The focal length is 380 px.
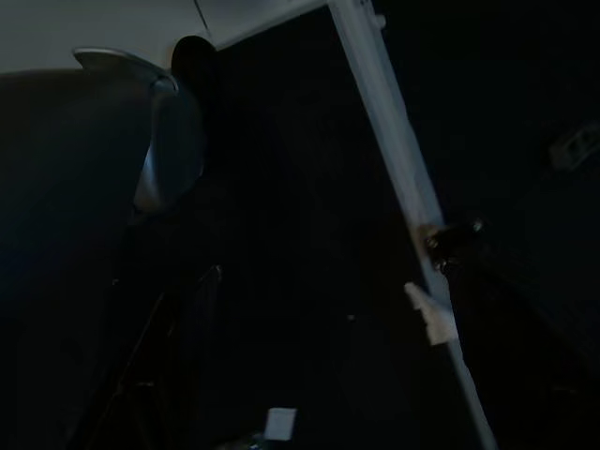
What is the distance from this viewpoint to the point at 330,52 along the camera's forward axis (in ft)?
1.808

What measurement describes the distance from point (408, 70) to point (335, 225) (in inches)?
9.84

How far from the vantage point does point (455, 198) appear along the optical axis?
586 millimetres

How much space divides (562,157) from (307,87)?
1.287 ft

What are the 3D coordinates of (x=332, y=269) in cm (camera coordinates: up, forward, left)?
(-7.0, 60.5, -5.0)

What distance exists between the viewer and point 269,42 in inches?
21.63

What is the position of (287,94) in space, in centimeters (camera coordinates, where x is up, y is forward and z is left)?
(19.2, 56.1, 2.0)

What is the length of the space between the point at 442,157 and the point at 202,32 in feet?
1.298

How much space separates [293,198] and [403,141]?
18.4cm

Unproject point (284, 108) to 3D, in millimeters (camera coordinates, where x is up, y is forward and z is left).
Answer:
(172, 564, 24)

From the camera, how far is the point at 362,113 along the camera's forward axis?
0.566 m

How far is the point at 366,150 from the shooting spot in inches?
22.62

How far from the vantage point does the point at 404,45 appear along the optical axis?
54.7cm

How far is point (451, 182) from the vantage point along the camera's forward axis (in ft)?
1.911

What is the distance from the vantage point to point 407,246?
23.61 inches

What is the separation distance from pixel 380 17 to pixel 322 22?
0.265 feet

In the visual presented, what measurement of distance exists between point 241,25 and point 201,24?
0.057 metres

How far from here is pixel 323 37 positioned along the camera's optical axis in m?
0.548
